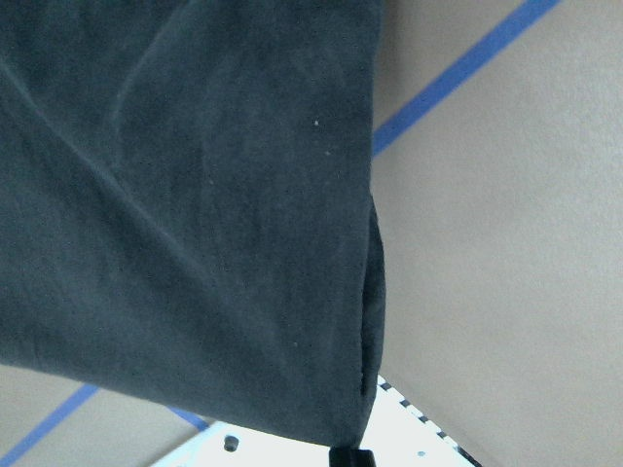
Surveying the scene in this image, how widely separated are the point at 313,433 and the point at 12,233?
7.19 inches

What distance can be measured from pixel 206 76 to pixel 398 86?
8.5cm

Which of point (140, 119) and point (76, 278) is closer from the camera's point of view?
point (140, 119)

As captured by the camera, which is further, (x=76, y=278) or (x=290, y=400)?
(x=76, y=278)

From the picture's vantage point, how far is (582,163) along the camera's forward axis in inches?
8.36

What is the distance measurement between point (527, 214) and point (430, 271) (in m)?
0.056

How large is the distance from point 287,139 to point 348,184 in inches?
1.18

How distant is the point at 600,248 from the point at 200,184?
200mm

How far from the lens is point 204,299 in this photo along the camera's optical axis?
200 millimetres

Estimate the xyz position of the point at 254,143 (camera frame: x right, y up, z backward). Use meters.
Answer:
(-0.023, 0.035, -0.180)

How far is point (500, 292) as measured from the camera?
245 mm

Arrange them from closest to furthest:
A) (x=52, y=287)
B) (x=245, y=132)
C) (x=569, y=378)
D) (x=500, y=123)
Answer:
(x=245, y=132)
(x=500, y=123)
(x=52, y=287)
(x=569, y=378)

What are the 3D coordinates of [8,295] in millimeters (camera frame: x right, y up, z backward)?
(-163, -34, -240)

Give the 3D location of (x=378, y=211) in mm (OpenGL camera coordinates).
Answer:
(34, 11, -232)

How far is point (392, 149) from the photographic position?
0.217 meters

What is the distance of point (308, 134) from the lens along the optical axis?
0.572 ft

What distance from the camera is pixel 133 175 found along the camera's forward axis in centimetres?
19.5

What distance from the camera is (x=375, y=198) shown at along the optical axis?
229mm

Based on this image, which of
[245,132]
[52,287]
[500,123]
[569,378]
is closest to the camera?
[245,132]

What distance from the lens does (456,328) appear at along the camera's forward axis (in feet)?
0.845

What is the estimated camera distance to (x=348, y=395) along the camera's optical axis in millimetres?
167

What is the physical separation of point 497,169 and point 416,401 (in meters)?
0.154
